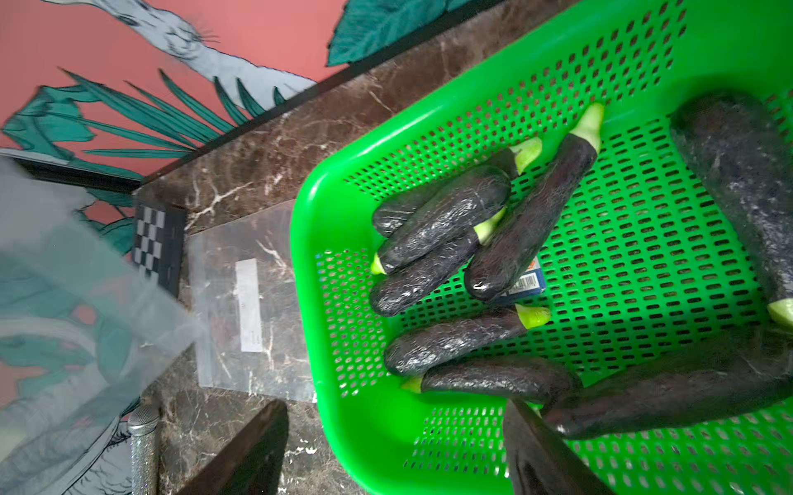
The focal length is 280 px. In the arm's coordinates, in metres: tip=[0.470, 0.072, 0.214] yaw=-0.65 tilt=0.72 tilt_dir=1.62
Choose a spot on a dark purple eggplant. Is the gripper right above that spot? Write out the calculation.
Dark purple eggplant: at (430, 346)
Going straight down, the gripper lands at: (487, 330)
Offset right in the picture ≈ -0.049 m
Offset up in the picture ≈ -0.017 m
Picture right, in the arm's axes = (cos(yaw), sin(yaw)) = (cos(-0.65), sin(-0.65)) = (0.796, -0.605)
Picture up, in the arm's axes = (-sin(yaw), cos(yaw)) = (0.605, 0.796)
Move = offset right × picture right + offset up × picture up = -0.049 × (0.796, -0.605) + (-0.017) × (0.605, 0.796) = (-0.049, 0.016) m
Target = tip + move = (0.470, 0.072) + (-0.049, 0.016) = (0.421, 0.088) m
Length of the move = √((-0.049)² + 0.016²) = 0.052 m
Lined up (within 0.02 m)? 0.052 ≥ 0.02, so no
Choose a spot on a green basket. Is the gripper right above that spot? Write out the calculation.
Green basket: at (642, 256)
Going straight down, the gripper lands at: (487, 330)
Offset right in the picture ≈ 0.110 m
Offset up in the picture ≈ 0.059 m
Picture right, in the arm's axes = (cos(yaw), sin(yaw)) = (cos(-0.65), sin(-0.65)) = (0.796, -0.605)
Picture up, in the arm's axes = (-sin(yaw), cos(yaw)) = (0.605, 0.796)
Move = offset right × picture right + offset up × picture up = 0.110 × (0.796, -0.605) + 0.059 × (0.605, 0.796) = (0.123, -0.020) m
Target = tip + move = (0.470, 0.072) + (0.123, -0.020) = (0.593, 0.052) m
Length of the move = √(0.123² + (-0.020)²) = 0.125 m
Lined up (within 0.02 m)? 0.125 ≥ 0.02, so no
